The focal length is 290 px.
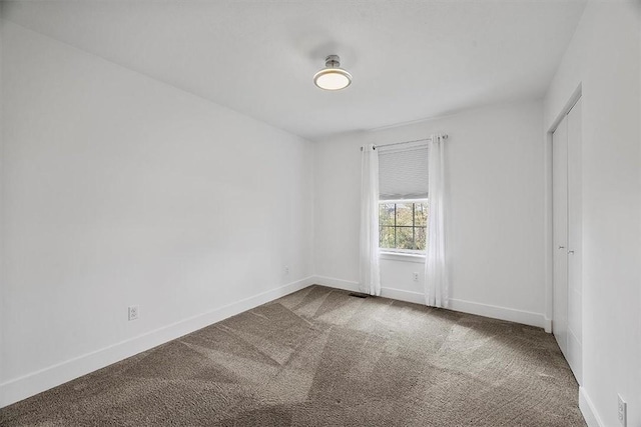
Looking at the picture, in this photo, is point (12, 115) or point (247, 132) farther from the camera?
point (247, 132)

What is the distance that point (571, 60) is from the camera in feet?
6.99

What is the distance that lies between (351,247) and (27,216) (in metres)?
3.74

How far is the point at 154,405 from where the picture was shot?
76.9 inches

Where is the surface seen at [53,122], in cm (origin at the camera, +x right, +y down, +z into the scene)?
(-201, -69, 216)

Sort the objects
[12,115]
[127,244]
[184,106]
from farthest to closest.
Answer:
[184,106]
[127,244]
[12,115]

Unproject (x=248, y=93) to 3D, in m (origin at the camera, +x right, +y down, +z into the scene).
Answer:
(-0.78, -1.31, 3.12)

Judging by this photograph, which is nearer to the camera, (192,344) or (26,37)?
(26,37)

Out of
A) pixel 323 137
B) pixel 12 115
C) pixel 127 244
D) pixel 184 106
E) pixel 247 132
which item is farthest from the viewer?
pixel 323 137

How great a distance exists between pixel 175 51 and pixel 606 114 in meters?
2.91

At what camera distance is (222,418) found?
1828mm

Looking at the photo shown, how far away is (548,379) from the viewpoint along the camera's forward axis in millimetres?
2225

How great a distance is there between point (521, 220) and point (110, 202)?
4257 mm

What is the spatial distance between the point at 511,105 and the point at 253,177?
3311 millimetres

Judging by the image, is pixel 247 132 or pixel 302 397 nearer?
pixel 302 397

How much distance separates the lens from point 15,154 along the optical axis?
1.98m

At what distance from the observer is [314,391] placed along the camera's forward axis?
2107 millimetres

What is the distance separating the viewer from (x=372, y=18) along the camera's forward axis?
192 centimetres

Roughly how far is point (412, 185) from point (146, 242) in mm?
3385

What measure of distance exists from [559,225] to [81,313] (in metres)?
4.28

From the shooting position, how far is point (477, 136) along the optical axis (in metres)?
3.62

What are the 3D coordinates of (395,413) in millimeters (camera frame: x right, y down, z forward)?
(488, 1311, 1876)

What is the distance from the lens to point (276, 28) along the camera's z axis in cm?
203
